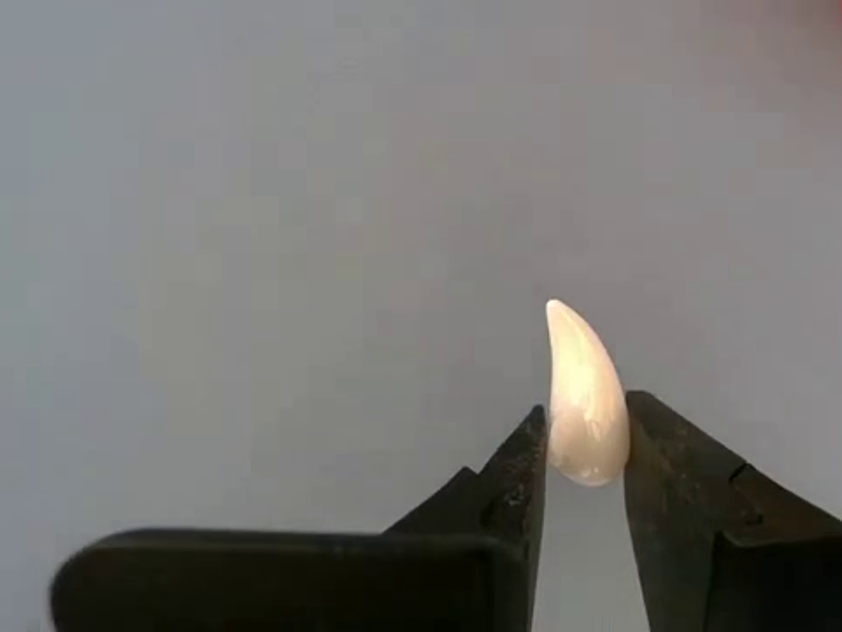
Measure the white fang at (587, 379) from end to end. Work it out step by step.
Actual size ~ 3.2 cm
Endpoints: (586, 321), (590, 484)
Size in pixels = sqrt((590 - 586)**2 + (484 - 321)**2) = 163 px
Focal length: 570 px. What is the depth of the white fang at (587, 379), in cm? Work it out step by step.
Distance from the camera = focal length * actual size / size in pixels = 570 * 3.2 / 163 = 11.2 cm
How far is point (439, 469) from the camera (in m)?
0.14
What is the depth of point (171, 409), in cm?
13.4
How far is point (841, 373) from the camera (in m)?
0.14
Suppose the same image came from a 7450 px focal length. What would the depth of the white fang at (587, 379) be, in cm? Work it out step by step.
Distance from the camera = focal length * actual size / size in pixels = 7450 * 3.2 / 163 = 146.3 cm
